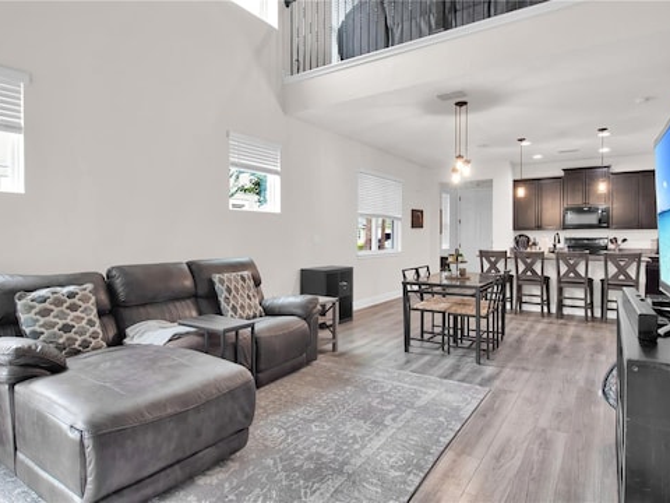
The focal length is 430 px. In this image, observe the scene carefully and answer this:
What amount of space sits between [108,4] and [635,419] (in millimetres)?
4237

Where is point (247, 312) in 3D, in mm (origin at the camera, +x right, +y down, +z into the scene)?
(-778, 537, 3742)

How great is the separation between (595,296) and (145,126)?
19.8ft

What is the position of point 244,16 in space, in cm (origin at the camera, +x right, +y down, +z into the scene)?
(-102, -263, 473)

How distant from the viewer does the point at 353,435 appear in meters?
2.48

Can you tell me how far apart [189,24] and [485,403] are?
4221 millimetres

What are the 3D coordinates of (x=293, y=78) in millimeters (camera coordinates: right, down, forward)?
(-507, -2077, 5141)

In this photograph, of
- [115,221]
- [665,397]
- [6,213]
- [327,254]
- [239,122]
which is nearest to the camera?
[665,397]

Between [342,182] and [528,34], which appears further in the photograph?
[342,182]

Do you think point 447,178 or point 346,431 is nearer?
point 346,431

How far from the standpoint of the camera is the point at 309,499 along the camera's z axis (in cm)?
187

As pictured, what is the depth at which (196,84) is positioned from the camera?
164 inches

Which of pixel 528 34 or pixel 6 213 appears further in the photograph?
pixel 528 34

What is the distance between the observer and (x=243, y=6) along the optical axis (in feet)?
16.0

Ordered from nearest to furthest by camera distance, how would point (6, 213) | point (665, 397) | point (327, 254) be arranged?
1. point (665, 397)
2. point (6, 213)
3. point (327, 254)

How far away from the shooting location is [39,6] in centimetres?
297

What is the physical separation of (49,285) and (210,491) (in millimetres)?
1727

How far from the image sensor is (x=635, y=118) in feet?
18.5

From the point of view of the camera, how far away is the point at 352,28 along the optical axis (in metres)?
5.30

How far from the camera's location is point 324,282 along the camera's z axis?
5.34 metres

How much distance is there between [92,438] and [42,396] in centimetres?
42

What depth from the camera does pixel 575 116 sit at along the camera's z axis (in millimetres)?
5555

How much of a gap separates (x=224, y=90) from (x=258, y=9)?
4.86ft
